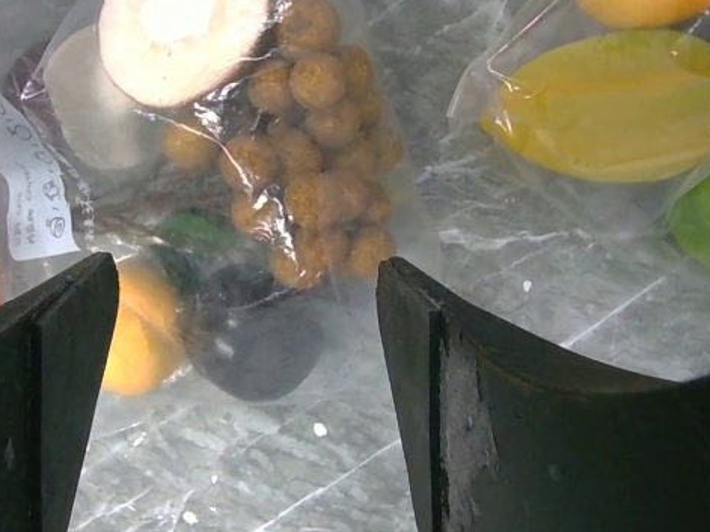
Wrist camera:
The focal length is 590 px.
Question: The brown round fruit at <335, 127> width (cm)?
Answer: 2.0

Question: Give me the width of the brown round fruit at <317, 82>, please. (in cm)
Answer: 2.0

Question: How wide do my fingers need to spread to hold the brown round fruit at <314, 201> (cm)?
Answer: 2.1

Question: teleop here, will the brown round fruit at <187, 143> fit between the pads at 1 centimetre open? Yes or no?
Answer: no

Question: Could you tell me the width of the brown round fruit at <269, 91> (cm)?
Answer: 1.6

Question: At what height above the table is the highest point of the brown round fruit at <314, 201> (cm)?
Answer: 8.7

